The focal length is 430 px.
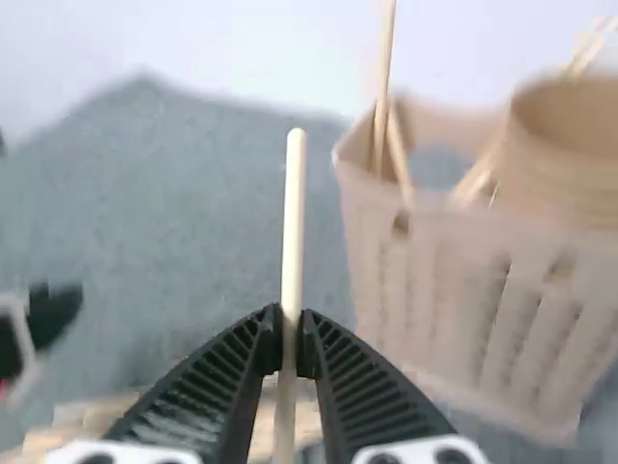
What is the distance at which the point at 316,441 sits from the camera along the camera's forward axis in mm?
270

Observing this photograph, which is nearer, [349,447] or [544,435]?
[349,447]

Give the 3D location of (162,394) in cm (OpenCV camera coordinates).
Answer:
(-3.1, 3.3, 8.8)

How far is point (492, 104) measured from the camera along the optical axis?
0.464 m

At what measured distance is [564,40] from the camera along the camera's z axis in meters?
0.389

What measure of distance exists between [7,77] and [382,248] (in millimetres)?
951

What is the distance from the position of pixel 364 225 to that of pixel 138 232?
0.950ft

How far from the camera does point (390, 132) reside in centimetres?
26.0

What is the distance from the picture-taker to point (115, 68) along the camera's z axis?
2.339 ft

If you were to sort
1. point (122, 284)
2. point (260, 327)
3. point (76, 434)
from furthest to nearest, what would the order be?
point (122, 284), point (76, 434), point (260, 327)

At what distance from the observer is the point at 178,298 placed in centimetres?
37.3

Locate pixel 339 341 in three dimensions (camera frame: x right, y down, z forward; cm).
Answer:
(0.5, 2.7, 10.6)

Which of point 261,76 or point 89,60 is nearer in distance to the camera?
point 261,76

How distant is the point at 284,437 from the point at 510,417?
7.83 inches

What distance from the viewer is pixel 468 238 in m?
0.208

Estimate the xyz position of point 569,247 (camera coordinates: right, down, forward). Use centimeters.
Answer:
(10.5, 0.7, 18.3)

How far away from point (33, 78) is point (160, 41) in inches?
14.48

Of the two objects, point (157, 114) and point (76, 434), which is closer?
point (76, 434)

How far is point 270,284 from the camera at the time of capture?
1.228 feet

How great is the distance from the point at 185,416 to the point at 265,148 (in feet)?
1.548

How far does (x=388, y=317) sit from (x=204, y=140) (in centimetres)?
37.5

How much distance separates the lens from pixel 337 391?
92mm

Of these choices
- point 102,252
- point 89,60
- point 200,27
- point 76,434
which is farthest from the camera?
point 89,60
